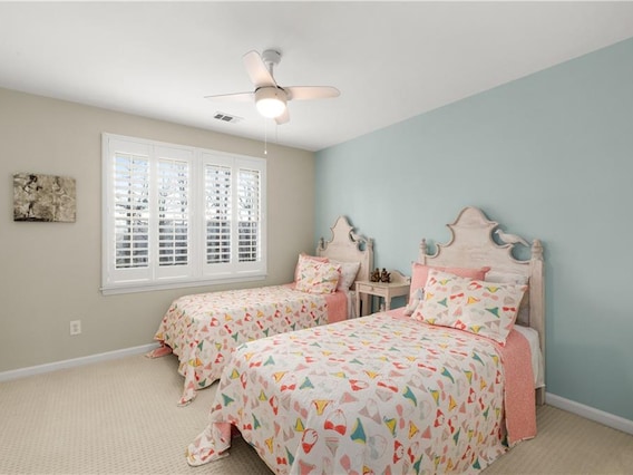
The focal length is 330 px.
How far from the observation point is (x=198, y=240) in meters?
3.77

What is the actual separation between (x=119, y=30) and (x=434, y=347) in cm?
272

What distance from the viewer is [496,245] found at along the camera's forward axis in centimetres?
278

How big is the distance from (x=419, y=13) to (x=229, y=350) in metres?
2.79

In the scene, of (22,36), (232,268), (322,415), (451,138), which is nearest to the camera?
(322,415)

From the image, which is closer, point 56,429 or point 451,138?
point 56,429

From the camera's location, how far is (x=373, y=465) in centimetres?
130

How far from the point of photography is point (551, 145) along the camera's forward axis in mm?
2560

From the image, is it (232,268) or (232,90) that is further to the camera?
(232,268)

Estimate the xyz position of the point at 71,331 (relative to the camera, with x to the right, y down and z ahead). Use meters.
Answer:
(-2.34, 0.90, 3.03)

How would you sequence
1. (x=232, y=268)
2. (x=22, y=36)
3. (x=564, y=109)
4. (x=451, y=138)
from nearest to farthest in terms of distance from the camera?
(x=22, y=36), (x=564, y=109), (x=451, y=138), (x=232, y=268)

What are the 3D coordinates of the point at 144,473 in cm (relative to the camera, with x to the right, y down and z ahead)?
(-93, 127, 172)

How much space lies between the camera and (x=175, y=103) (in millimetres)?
3069

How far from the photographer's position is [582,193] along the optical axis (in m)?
2.41

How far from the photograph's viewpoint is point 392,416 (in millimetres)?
1413

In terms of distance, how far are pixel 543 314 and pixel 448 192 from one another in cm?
130

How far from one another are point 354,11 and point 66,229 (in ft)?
10.1

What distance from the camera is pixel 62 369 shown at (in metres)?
2.96

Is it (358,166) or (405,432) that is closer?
(405,432)

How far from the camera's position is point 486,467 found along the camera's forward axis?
1.85 m

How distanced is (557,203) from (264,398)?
248cm

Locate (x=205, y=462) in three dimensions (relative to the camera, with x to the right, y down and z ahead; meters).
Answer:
(-0.62, 1.26, 1.81)

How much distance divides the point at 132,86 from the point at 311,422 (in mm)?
2893
